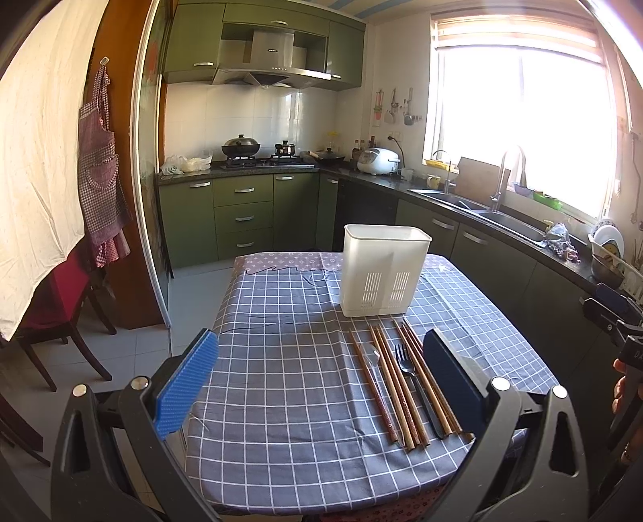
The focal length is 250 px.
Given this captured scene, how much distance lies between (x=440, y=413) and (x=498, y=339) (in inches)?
9.47

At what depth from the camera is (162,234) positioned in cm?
159.3

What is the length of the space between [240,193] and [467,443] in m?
1.845

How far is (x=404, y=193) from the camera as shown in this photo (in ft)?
4.008

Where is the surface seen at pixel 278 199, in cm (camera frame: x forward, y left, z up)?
(188.2, 32.1, 50.0)

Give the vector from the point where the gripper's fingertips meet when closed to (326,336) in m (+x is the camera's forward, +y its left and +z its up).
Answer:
(0.265, -0.012, -0.087)

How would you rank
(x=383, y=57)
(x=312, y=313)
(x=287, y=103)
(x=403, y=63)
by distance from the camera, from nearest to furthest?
(x=312, y=313), (x=403, y=63), (x=383, y=57), (x=287, y=103)

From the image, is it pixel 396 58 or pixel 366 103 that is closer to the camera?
pixel 396 58

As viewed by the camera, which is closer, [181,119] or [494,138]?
[494,138]

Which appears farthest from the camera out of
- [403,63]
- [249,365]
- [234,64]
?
[403,63]

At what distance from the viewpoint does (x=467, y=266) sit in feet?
3.153

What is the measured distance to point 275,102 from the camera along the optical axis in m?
1.968

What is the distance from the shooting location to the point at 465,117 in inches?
51.90

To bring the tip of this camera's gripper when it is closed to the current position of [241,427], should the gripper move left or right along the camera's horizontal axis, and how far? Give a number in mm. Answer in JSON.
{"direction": "left", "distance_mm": 94}

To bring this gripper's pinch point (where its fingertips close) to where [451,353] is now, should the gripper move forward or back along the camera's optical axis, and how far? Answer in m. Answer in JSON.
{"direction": "back", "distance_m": 0.048}

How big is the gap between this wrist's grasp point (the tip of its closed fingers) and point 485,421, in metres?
0.095

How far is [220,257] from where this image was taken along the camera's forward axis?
1.875 m

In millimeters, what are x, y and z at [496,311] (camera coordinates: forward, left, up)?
(464, -415, -113)

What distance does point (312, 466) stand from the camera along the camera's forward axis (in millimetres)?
202

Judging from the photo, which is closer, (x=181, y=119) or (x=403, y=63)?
(x=403, y=63)

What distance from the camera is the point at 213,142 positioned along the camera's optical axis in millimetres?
1862

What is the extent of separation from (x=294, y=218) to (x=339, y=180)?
525 millimetres

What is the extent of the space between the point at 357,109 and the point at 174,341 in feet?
7.974

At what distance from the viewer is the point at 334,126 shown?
2358 millimetres

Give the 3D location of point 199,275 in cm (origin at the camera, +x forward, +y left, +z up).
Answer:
(182.6, 96.6, -9.8)

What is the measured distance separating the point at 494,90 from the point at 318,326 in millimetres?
1837

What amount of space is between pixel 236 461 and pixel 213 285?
1.687 metres
